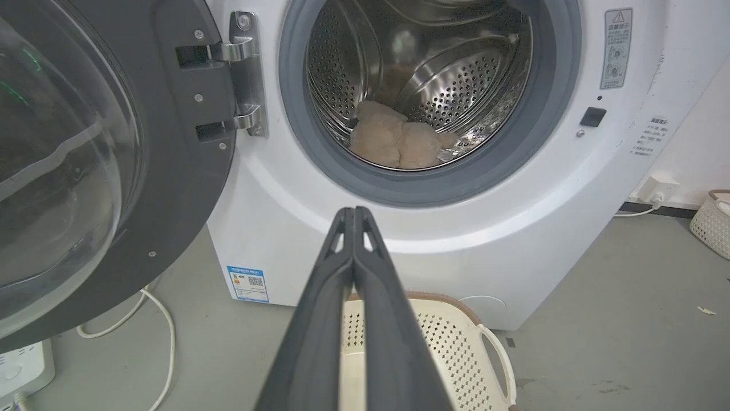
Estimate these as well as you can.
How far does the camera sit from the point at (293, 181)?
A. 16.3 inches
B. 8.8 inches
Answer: A
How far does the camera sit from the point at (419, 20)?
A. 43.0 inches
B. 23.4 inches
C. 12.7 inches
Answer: B
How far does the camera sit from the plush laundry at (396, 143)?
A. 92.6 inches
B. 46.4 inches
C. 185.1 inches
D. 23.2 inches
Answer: D
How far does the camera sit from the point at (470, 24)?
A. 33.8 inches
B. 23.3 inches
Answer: B
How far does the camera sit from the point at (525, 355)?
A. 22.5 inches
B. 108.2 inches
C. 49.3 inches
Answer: A
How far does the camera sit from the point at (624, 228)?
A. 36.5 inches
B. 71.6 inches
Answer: A
